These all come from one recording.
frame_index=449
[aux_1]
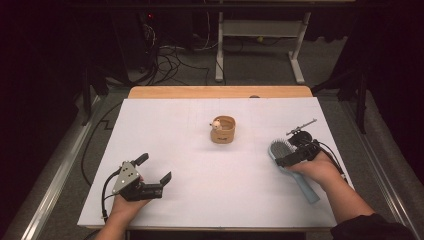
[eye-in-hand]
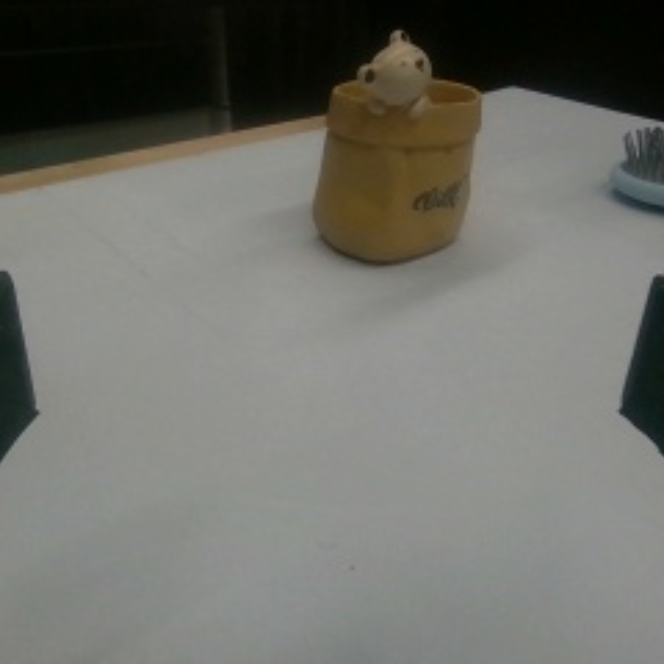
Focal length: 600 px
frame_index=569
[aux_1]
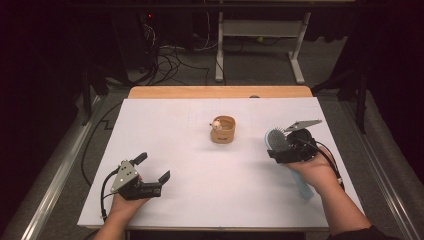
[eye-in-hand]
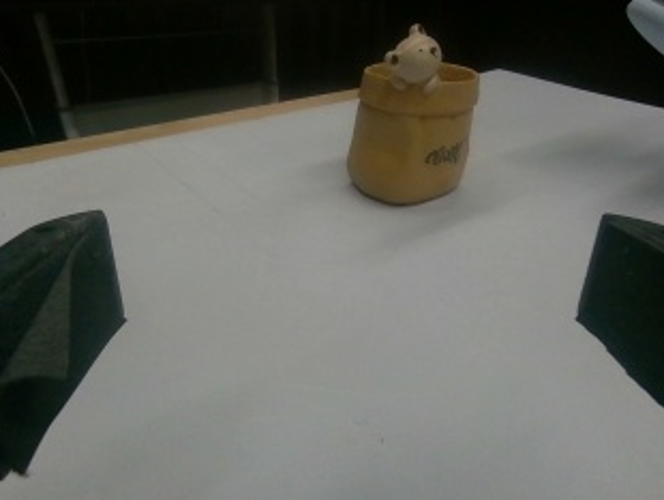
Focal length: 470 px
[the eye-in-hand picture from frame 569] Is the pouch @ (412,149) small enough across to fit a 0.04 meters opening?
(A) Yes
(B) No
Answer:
B
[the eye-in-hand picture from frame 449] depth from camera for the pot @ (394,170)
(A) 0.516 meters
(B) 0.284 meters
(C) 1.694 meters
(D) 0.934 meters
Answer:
B
